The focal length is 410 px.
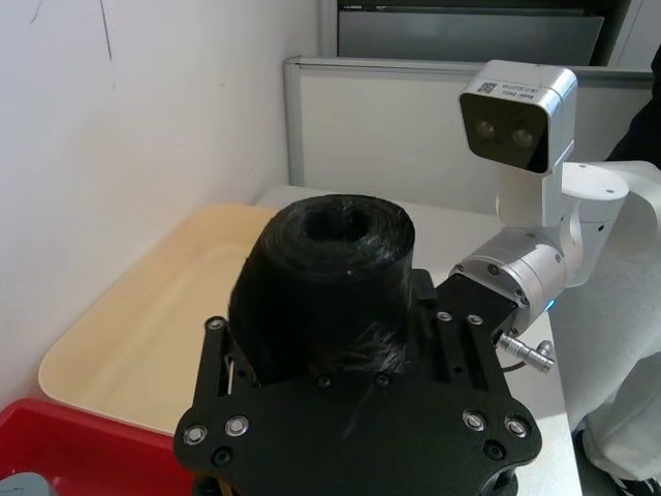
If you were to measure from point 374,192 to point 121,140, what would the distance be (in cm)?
62.6

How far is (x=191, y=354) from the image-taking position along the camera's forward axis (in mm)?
505

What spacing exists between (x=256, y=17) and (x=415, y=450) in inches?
31.04

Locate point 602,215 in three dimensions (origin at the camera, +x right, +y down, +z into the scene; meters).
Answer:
(0.172, -0.021, 0.254)

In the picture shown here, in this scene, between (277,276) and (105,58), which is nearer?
(277,276)

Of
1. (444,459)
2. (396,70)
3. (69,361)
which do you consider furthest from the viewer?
(396,70)

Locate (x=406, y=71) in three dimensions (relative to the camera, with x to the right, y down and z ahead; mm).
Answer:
(157, -362, 827)

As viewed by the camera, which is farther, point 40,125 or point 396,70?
point 396,70

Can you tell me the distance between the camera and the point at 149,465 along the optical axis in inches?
13.27

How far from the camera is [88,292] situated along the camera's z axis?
453 millimetres

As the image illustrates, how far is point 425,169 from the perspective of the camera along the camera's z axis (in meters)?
0.929

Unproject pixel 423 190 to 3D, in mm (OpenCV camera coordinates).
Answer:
(222, -137, 957)

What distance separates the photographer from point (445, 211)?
913 millimetres

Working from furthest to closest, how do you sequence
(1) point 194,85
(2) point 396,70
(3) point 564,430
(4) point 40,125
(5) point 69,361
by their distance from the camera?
1. (2) point 396,70
2. (1) point 194,85
3. (3) point 564,430
4. (5) point 69,361
5. (4) point 40,125

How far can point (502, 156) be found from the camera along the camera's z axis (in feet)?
0.607

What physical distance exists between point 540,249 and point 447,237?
595mm

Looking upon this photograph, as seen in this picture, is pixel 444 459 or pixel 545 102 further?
pixel 545 102

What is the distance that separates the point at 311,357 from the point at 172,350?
43.9cm

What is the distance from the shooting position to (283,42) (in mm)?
848

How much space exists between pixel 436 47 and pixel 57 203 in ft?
3.228

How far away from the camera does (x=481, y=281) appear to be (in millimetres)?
227

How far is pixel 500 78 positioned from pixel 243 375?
0.505 ft

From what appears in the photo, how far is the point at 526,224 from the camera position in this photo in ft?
0.766
